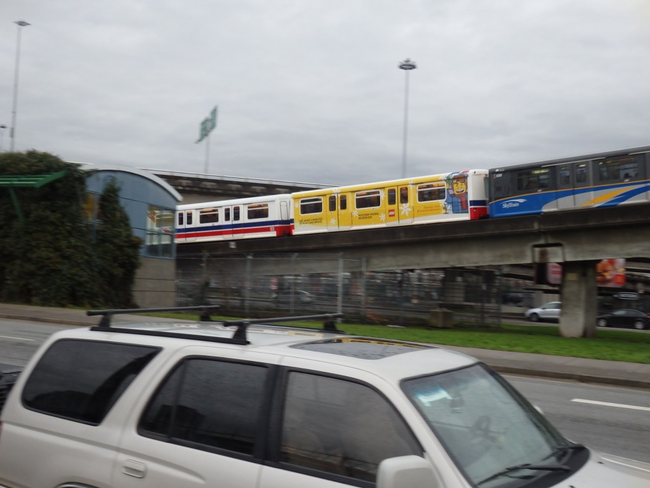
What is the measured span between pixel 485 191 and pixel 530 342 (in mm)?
9813

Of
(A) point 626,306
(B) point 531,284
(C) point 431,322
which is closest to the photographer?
(C) point 431,322

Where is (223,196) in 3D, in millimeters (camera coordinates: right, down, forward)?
(-8659, -4073, 54938)

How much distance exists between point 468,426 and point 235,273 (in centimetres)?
2903

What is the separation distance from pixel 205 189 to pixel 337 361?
5227cm

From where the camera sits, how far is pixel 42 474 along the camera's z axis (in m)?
3.46

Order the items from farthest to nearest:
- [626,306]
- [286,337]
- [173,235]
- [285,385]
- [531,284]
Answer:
[531,284] → [626,306] → [173,235] → [286,337] → [285,385]

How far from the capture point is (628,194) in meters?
24.9

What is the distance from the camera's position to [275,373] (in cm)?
304

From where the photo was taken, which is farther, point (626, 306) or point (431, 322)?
point (626, 306)

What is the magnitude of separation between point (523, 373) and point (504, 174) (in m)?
15.4

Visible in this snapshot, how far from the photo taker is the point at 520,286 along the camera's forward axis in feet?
224

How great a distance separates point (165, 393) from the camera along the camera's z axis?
328cm

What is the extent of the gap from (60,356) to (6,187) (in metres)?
29.1

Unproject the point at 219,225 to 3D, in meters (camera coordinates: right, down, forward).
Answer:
(-6.57, -1.13, 40.44)

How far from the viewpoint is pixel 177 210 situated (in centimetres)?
4100

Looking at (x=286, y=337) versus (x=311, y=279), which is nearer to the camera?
(x=286, y=337)

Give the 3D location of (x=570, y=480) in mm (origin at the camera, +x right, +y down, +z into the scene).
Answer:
(1093, 1050, 2879)

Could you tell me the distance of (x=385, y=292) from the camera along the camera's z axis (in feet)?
93.5

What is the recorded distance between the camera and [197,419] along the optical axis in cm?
317

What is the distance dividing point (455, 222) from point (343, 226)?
652 cm

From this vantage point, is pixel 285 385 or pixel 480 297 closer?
pixel 285 385

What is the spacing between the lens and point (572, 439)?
316 inches
